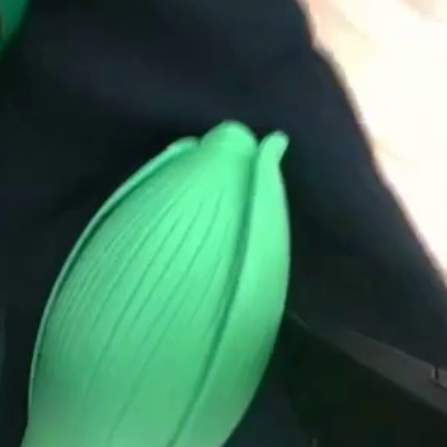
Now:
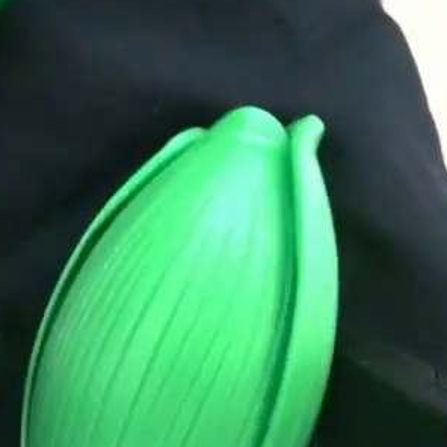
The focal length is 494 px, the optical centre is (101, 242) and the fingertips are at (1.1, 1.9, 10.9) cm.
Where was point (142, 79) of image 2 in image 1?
[120, 99]
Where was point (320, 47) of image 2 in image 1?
[263, 70]
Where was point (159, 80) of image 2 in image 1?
[134, 99]
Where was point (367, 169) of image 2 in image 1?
[314, 173]
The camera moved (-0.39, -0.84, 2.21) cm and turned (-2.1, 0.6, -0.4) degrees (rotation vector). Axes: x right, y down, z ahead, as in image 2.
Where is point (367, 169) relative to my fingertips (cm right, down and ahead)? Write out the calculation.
In image 1: (314, 173)
Lens distortion: small
Corrected for the turn = (314, 173) rotated by (2.1, -0.6, 0.4) degrees = (310, 156)
Shift in x = 310 - 367 = -57 px
Pixels from centre = 310 - 101 = 209 px
Depth = (focal length · move right - pixels from centre · move ahead) / shift = (494 · (-0.39) - 209 · 2.21) / (-57) = (-192.66 - 461.89) / (-57) = -654.55 / (-57) = 11.5 cm
Right of the camera = (x - centre x) · depth / focal length = (367 - 101) · 11.5 / 494 = 6.2 cm
Down from the camera = (y - centre y) · depth / focal length = (169 - 242) · 11.5 / 494 = -1.7 cm
Offset = (right, down, depth) - fingertips = (6.2, -1.7, 11.5) - (1.1, 1.9, 10.9) = (5.1, -3.6, 0.6) cm
Would closing now pinch that exact spot? no
